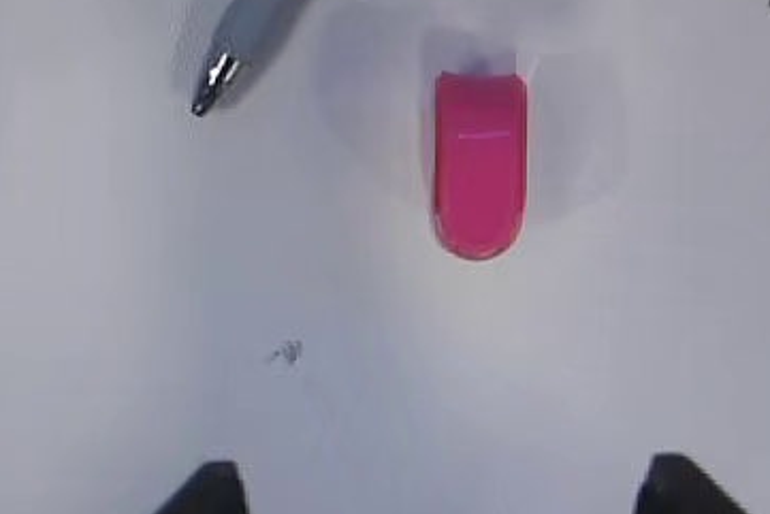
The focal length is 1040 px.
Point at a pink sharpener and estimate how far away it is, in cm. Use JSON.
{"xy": [480, 111], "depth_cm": 21.4}
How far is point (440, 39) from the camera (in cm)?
23.7
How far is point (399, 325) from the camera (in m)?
0.256
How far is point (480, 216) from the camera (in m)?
0.212
